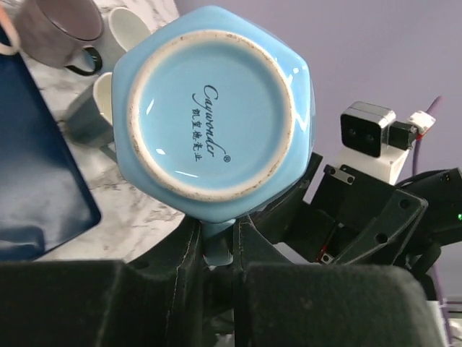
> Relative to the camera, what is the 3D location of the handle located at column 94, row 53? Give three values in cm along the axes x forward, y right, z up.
(39.4, -19.5, 17.3)
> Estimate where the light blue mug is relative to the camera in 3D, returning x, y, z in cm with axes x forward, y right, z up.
(7.4, -0.5, 2.0)
